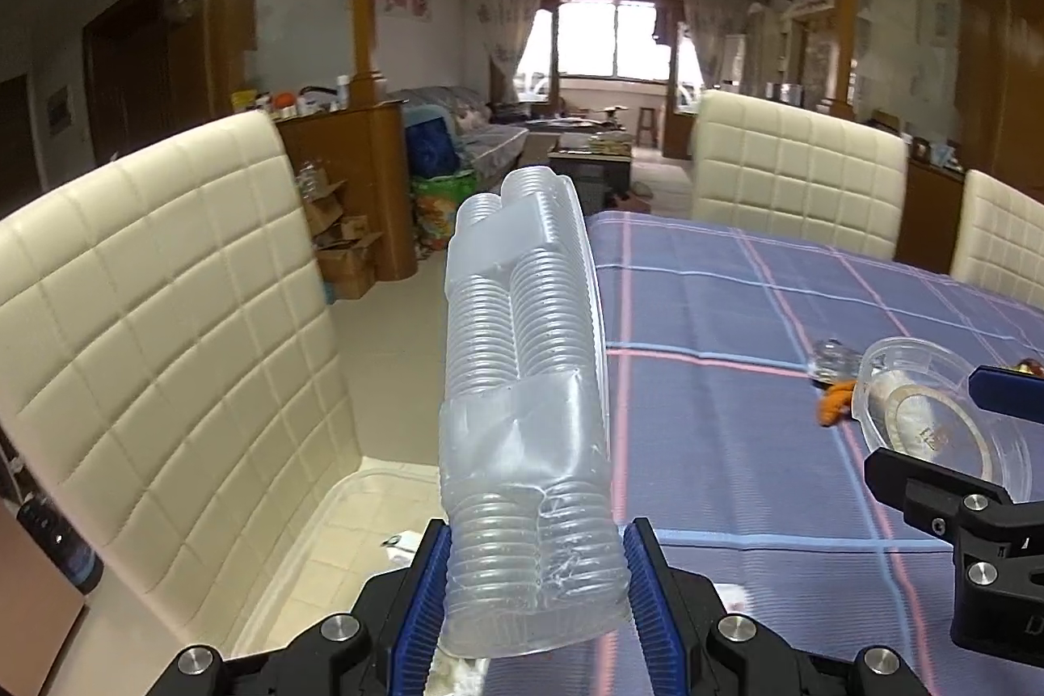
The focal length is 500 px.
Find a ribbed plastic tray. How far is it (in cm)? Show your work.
Location: (524, 384)
Edge pixels: (439, 412), (607, 411)
Apparent size = sqrt((607 - 439)^2 + (412 - 411)^2) = 168 px
Real size ≈ 4.5 cm
Distance from the camera = focal length * real size / apparent size = 500 * 4.5 / 168 = 13.4 cm
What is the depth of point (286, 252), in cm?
45.8
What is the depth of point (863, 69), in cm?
159.2
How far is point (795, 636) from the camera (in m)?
0.183
